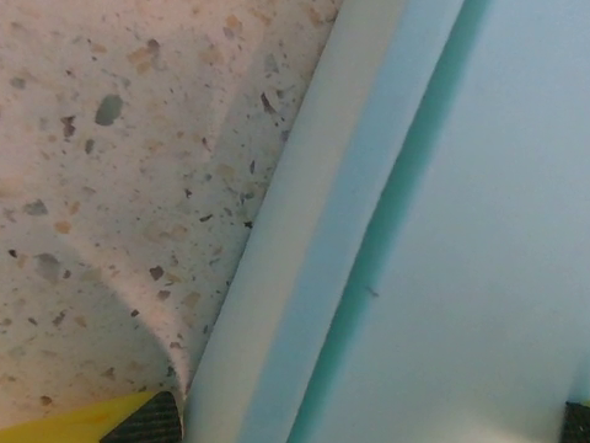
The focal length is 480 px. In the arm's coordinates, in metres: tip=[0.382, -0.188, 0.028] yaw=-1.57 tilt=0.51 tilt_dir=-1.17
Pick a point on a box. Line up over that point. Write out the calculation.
Box: at (552, 195)
Spot straight below the gripper: (373, 418)
Gap right in the picture ≈ 0.027 m
Gap up in the picture ≈ 0.043 m
Picture right, in the arm's axes = (cos(yaw), sin(yaw)) = (cos(-1.57), sin(-1.57)) = (0.001, -1.000)
Picture up, in the arm's axes = (-sin(yaw), cos(yaw)) = (1.000, 0.001)
Move = gap right × picture right + gap up × picture up = 0.027 × (0.001, -1.000) + 0.043 × (1.000, 0.001) = (0.043, -0.027) m
Target = tip + move = (0.382, -0.188) + (0.043, -0.027) = (0.425, -0.215) m
Distance to move = √(0.043² + (-0.027)²) = 0.051 m
Lined up before moving (within 0.02 m)? 0.051 ≥ 0.02, so no
